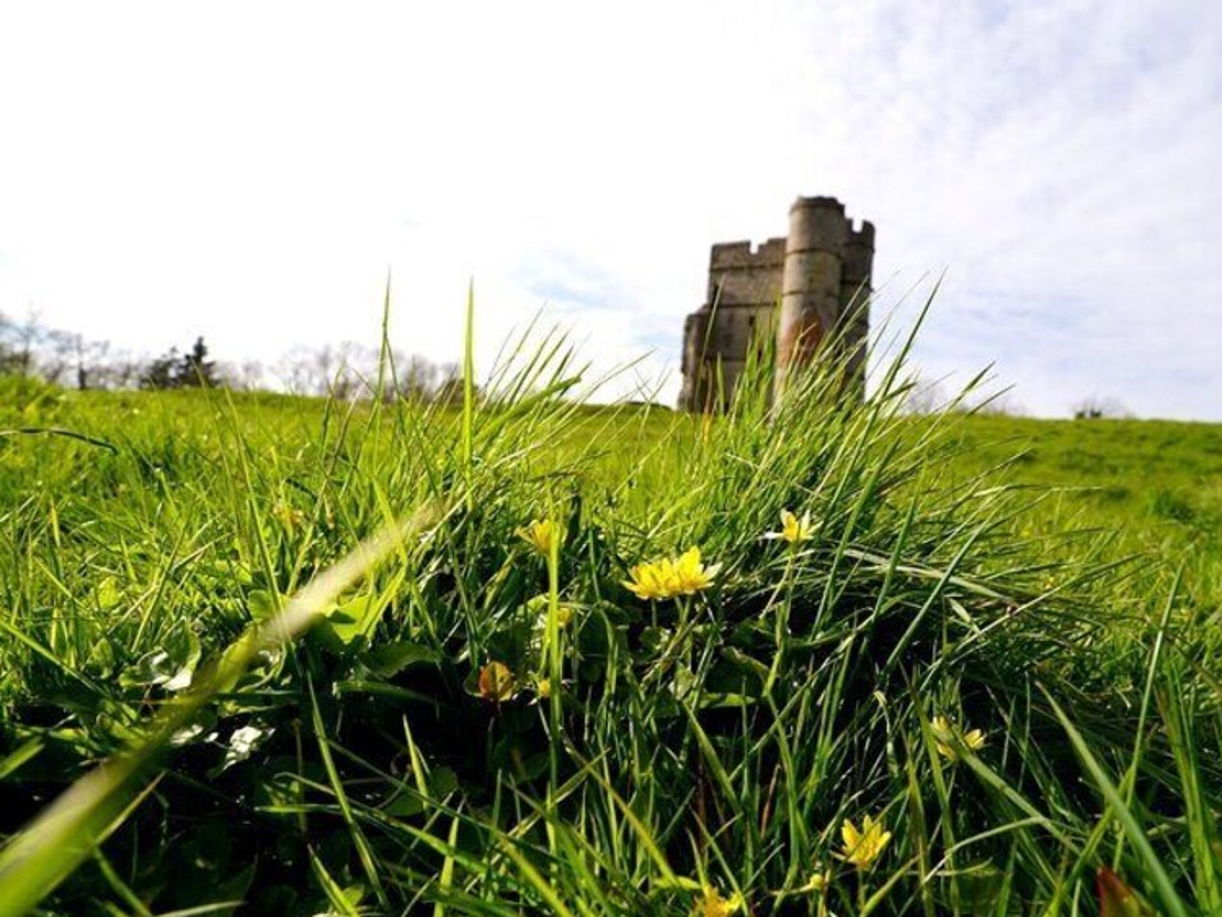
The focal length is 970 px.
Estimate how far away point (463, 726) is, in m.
0.339
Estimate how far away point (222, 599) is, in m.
0.349
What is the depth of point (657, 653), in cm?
34.2
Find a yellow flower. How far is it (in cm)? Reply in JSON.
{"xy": [672, 576], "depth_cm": 33.9}
